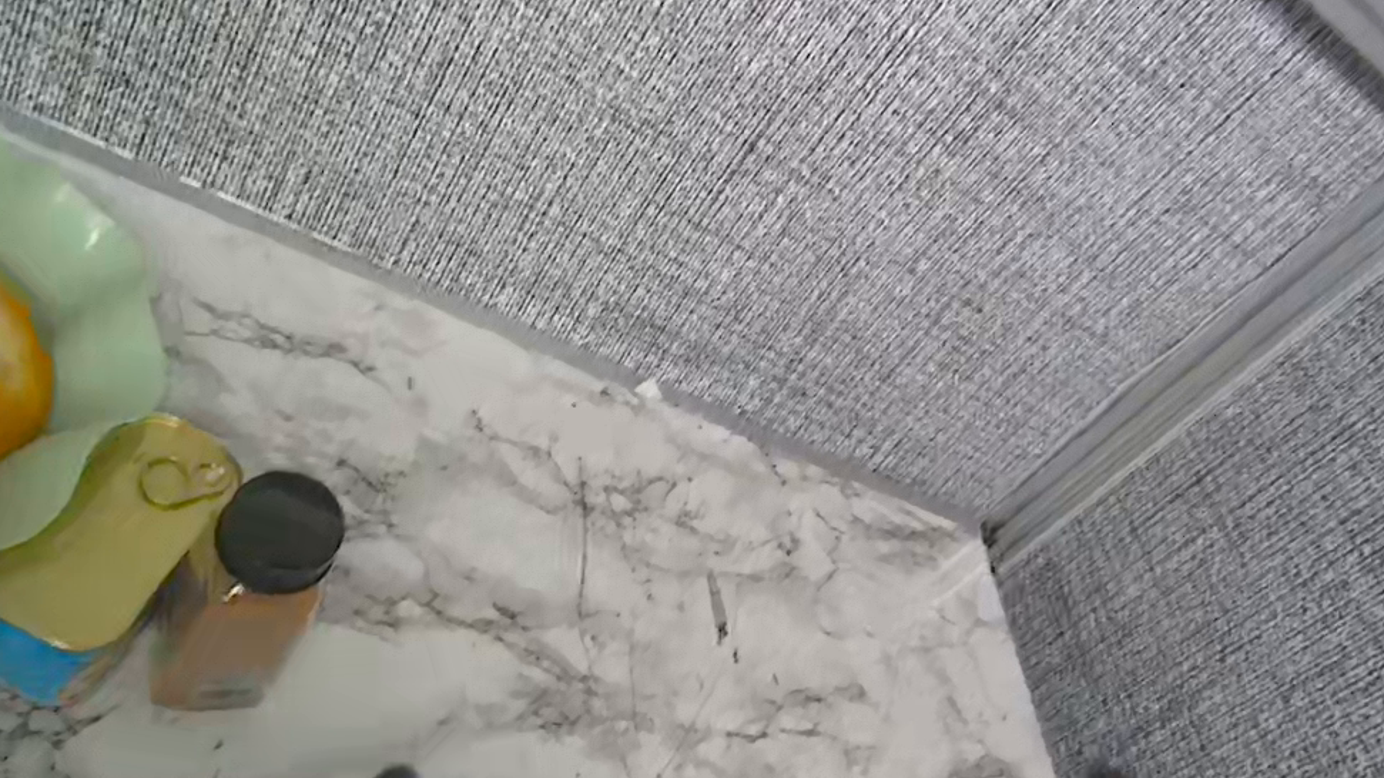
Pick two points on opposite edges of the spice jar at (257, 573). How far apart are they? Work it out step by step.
Real span ≈ 11.0 cm
Endpoints: (168, 706), (320, 482)
Apparent span = sqrt((320 - 168)^2 + (706 - 482)^2) = 271 px
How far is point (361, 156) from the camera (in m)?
0.608
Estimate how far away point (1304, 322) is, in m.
0.714
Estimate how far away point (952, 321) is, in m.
0.737
